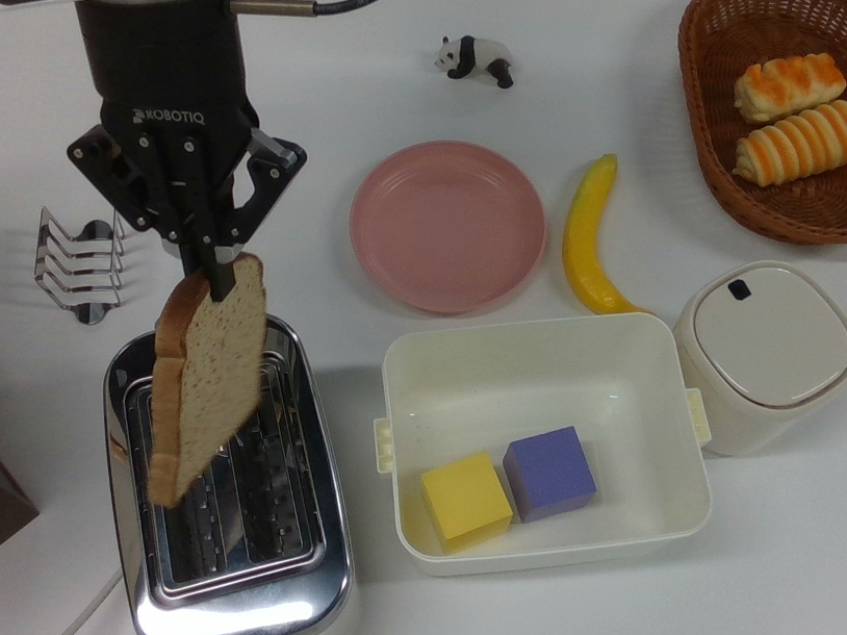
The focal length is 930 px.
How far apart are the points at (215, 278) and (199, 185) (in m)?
0.064
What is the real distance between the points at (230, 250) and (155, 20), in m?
0.147
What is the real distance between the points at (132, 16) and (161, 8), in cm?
2.0
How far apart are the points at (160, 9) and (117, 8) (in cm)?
2.1
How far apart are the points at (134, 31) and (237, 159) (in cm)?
8.4
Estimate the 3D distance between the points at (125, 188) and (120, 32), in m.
0.107
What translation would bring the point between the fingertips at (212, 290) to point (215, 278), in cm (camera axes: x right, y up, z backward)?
0.6, 0.7, 1.9
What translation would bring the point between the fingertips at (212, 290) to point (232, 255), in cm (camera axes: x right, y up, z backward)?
1.5, 2.0, 1.7
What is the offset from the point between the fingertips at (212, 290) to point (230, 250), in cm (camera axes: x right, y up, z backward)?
1.4, 2.3, 1.8
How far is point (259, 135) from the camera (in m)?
0.479
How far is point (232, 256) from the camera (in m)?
0.530
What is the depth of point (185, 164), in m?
0.477
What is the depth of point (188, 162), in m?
0.475
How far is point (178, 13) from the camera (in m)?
0.424
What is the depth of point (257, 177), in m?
0.479
